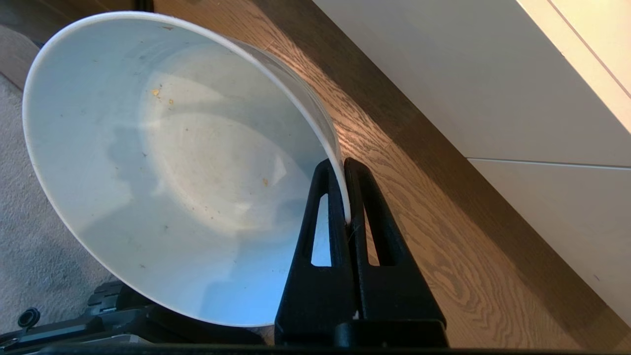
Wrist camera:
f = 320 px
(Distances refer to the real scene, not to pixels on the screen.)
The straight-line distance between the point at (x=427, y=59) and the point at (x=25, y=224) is 30.2 in.
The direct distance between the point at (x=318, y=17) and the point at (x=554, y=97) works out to 18.5 in.
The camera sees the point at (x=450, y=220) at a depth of 27.4 in.
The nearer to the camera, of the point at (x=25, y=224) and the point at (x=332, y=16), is the point at (x=332, y=16).
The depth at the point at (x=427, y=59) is 15.9 in.
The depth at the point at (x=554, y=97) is 11.5 in.
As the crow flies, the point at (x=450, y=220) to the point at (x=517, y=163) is 11.0 in.
